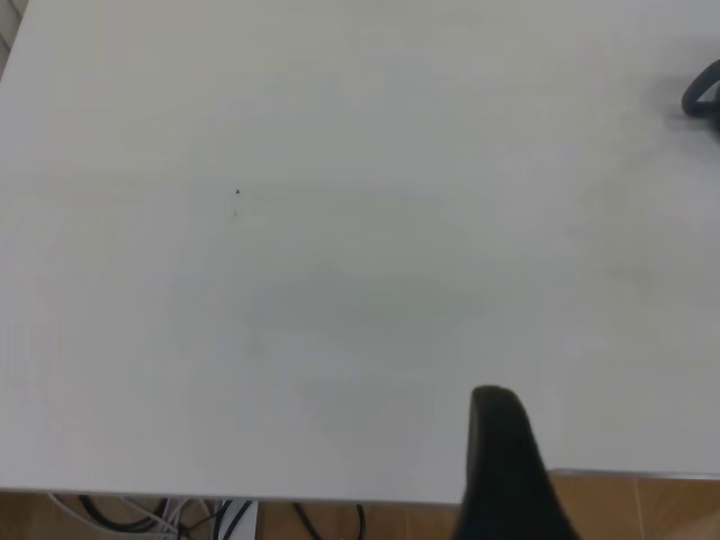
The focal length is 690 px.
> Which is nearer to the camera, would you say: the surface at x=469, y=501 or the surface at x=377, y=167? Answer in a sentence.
Of the surface at x=469, y=501 and the surface at x=377, y=167, the lower depth value goes to the surface at x=469, y=501.
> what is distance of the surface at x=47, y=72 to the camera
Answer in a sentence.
From where the picture was taken, the surface at x=47, y=72 is about 60.9 centimeters away.
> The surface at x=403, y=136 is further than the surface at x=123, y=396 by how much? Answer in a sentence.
The surface at x=403, y=136 is more remote from the camera than the surface at x=123, y=396 by 9.8 centimeters.
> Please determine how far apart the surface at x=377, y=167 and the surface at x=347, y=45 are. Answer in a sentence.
The distance of the surface at x=377, y=167 from the surface at x=347, y=45 is about 13.4 centimeters.
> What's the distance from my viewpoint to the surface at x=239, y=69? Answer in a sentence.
The distance from the camera to the surface at x=239, y=69 is 61.1 centimeters.
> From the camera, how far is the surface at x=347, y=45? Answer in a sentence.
From where the picture was taken, the surface at x=347, y=45 is about 62.4 centimeters away.
